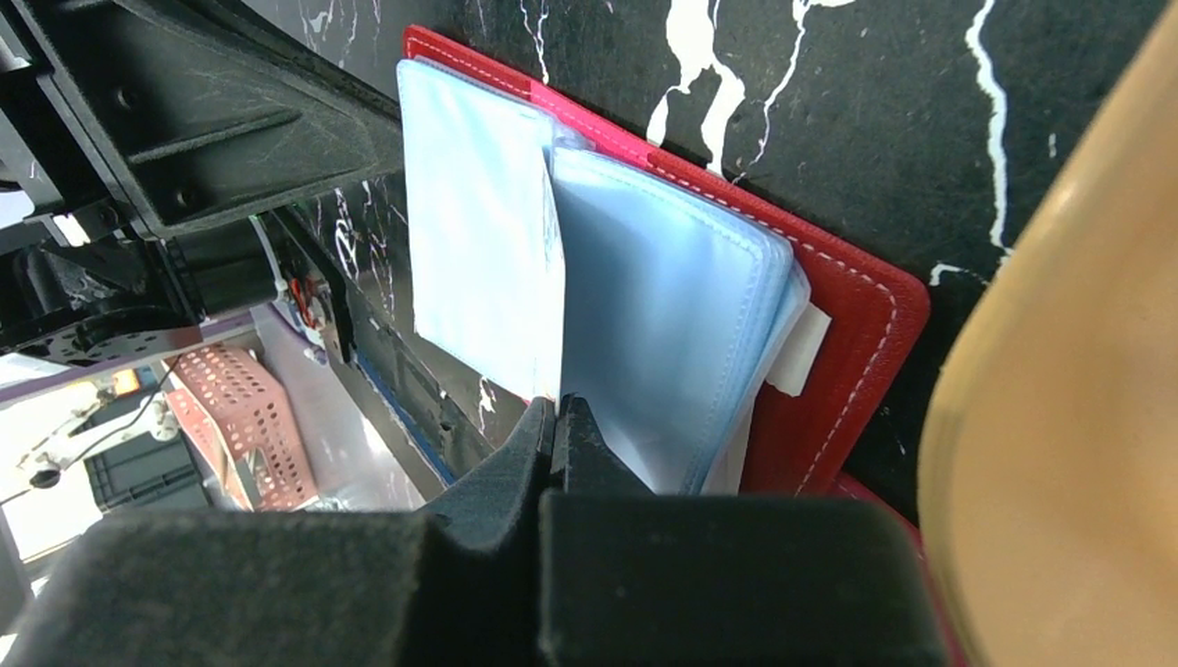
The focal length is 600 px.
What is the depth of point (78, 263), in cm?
32.3
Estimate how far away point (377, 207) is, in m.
0.26
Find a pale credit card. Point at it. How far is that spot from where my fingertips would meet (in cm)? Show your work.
Where the fingertips would meet: pixel (558, 411), depth ~ 14.9 cm
Pale credit card: pixel (479, 264), depth ~ 17.6 cm
Forward = object depth - fingertip depth = 17.6 - 14.9 = 2.7 cm
Right of the fingertips ~ -2.4 cm
Down from the fingertips ~ -3.9 cm
Total distance = sqrt(forward**2 + right**2 + down**2) = sqrt(2.7**2 + (-2.4)**2 + (-3.9)**2) = 5.3 cm
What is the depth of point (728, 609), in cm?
3.0
